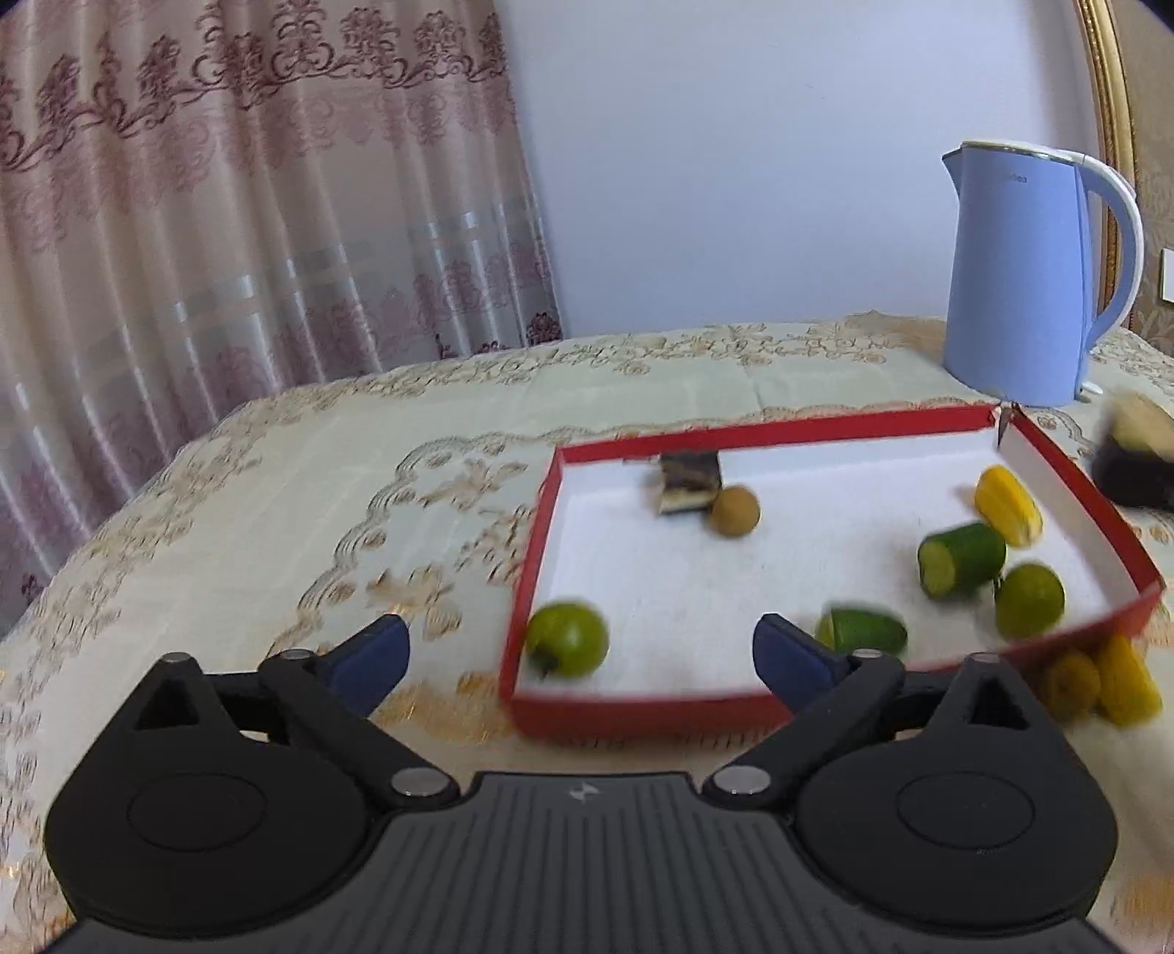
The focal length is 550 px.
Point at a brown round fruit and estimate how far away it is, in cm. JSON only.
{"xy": [734, 512], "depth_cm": 27.9}
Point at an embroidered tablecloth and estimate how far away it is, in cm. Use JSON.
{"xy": [331, 478], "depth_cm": 43.8}
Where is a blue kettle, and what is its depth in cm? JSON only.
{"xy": [1024, 283], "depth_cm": 32.5}
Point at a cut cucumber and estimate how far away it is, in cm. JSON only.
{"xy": [962, 560], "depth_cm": 20.4}
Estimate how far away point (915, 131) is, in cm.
78.6
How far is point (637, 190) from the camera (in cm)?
110.5
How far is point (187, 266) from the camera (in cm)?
67.4
